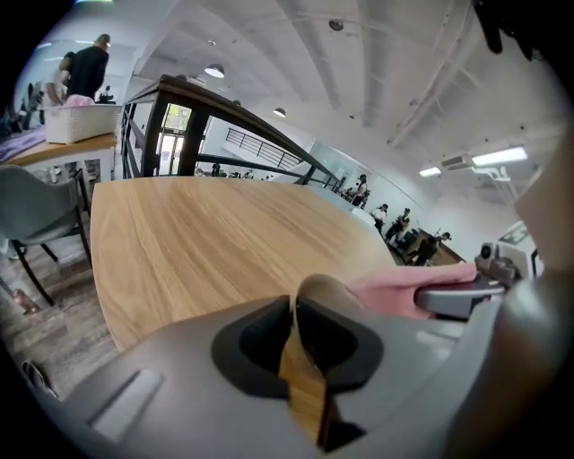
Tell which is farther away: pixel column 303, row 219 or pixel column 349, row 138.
pixel column 349, row 138

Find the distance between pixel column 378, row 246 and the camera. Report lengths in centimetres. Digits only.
70

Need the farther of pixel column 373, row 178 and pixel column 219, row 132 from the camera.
pixel column 219, row 132

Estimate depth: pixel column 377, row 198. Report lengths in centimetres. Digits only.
498

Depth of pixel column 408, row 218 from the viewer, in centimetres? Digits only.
460

